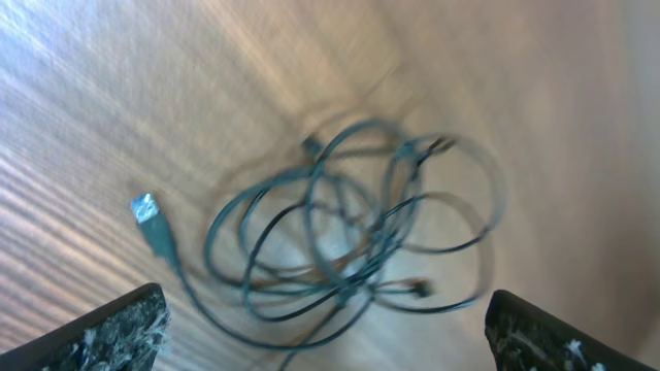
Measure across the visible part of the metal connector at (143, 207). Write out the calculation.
True size ≈ 1.4 cm
Opposite edges: (133, 213), (155, 202)
Size in pixels = √((155 - 133)² + (213 - 202)²) = 25 px
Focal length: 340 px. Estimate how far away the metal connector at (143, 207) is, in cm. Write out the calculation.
Depth = focal length × true size / size in pixels = 340 × 1.4 / 25 = 19.0 cm
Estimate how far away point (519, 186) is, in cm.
37.6
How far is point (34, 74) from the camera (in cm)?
15.9
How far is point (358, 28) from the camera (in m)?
0.24
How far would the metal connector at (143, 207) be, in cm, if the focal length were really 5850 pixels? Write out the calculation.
Depth = focal length × true size / size in pixels = 5850 × 1.4 / 25 = 327.6 cm
